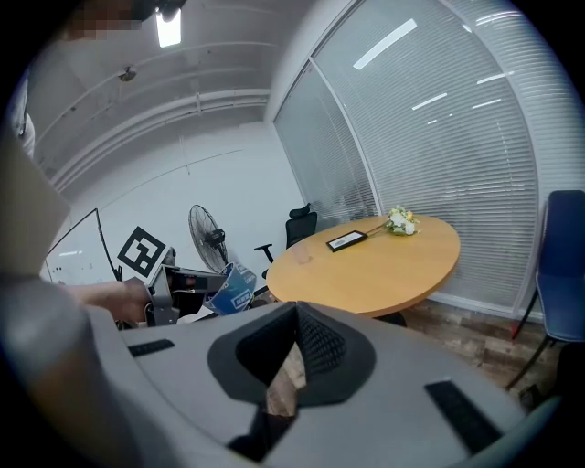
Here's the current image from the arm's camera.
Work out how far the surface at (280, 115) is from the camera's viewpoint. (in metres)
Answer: approximately 1.54 m
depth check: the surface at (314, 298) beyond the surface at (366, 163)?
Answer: no
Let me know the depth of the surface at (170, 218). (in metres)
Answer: approximately 1.42 m
